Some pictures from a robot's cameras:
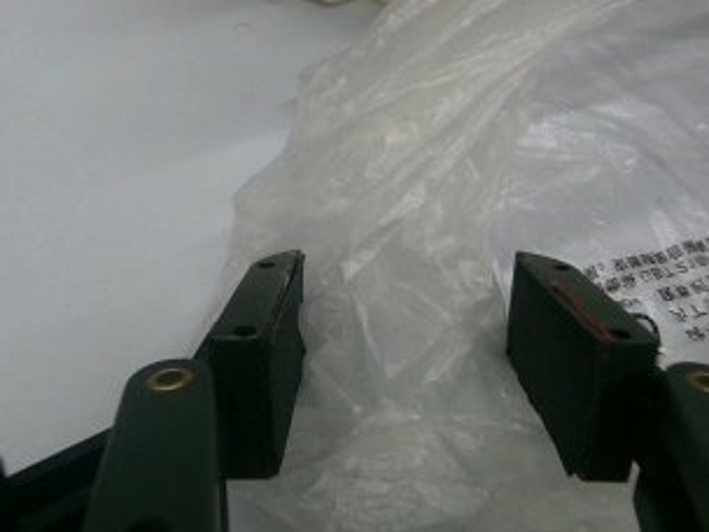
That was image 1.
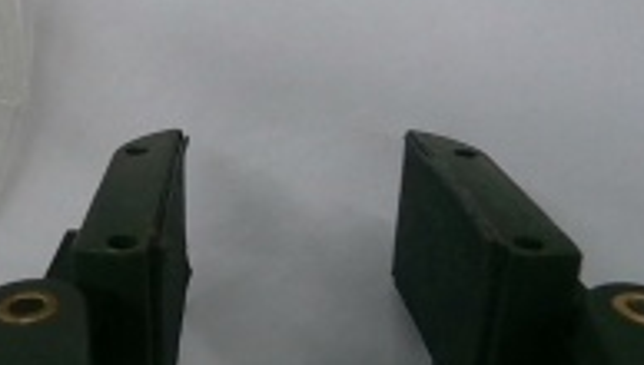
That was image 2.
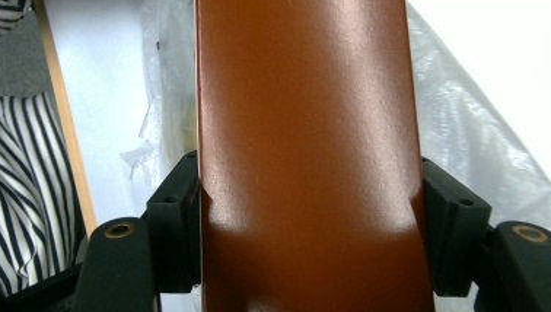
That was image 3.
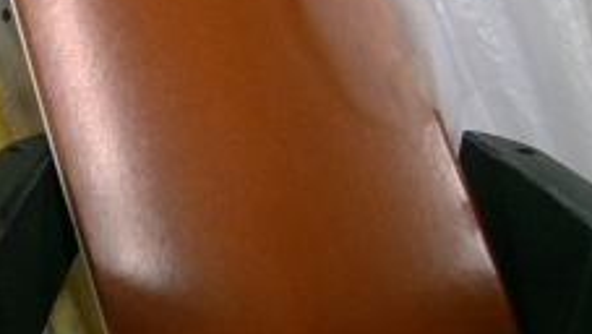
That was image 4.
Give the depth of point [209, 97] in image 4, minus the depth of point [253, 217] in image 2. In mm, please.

-39 millimetres.

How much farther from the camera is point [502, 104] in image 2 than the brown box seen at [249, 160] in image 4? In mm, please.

47 millimetres.

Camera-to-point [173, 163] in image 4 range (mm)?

Around 81 millimetres.

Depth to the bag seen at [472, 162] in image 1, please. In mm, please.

Around 133 millimetres.

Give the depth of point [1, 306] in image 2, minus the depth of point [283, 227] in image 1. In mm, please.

-55 millimetres.

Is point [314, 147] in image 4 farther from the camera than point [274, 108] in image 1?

No.

